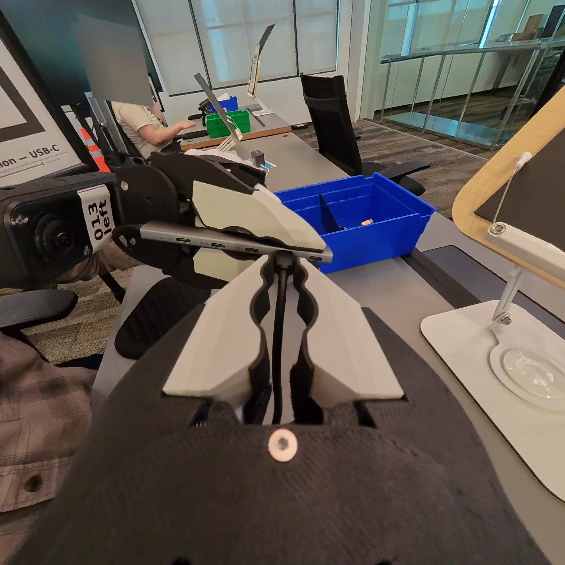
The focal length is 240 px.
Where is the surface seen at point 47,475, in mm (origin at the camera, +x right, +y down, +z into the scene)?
(-213, 175, 215)

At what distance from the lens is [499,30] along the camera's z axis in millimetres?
3920

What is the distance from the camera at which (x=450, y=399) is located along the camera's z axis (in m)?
0.063

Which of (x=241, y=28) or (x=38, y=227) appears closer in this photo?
(x=38, y=227)

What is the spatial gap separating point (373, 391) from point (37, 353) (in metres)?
0.410

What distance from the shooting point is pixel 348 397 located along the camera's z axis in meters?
0.064

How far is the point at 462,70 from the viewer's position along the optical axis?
13.301 ft

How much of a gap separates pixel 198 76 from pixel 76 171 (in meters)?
1.084

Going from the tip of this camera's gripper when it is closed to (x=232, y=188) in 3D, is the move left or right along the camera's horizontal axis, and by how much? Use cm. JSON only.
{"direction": "left", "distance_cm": 3.1}

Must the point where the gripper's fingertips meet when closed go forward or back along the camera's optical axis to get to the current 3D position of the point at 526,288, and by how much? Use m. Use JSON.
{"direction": "forward", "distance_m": 0.248}

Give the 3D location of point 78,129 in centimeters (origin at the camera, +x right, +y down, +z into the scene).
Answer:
(-273.0, -204.6, 316.7)

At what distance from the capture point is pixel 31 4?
219.6cm

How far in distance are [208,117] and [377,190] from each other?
1.527 meters

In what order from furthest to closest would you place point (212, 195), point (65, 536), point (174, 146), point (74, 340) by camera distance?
point (174, 146) → point (74, 340) → point (212, 195) → point (65, 536)

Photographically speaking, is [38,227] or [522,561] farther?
[38,227]

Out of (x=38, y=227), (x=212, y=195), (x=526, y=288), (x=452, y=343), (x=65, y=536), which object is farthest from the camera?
(x=526, y=288)

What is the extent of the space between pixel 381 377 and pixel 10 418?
0.339 metres

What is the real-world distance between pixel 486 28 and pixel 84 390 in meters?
6.647

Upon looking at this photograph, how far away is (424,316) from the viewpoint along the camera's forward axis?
0.381 metres

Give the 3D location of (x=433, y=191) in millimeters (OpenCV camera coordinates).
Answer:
(1401, -847, 2198)

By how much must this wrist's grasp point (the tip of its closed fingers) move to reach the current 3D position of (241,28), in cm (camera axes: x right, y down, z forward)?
(-63.4, -390.4, 350.8)

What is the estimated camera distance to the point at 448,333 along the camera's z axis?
13.80 inches

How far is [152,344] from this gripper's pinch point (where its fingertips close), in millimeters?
325

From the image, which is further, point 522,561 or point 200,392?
point 200,392

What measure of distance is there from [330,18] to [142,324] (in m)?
5.581

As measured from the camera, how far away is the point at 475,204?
0.898 ft

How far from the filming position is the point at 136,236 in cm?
17.7
